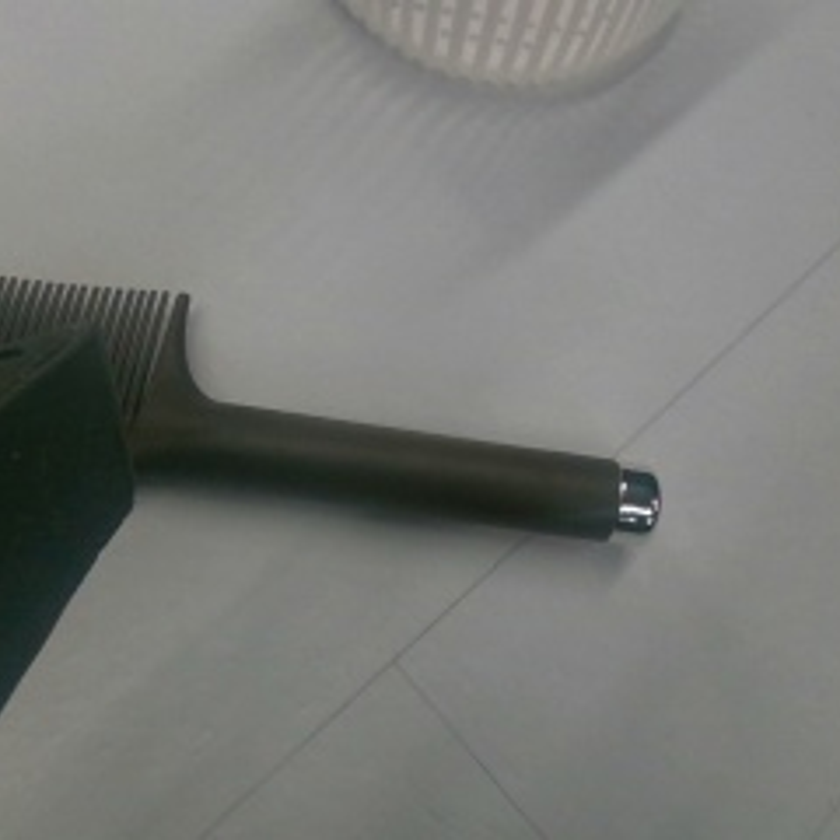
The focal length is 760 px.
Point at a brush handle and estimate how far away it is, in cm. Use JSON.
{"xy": [229, 446], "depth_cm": 16.4}
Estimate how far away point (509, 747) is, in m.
0.165
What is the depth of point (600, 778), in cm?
16.6
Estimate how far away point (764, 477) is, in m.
0.195
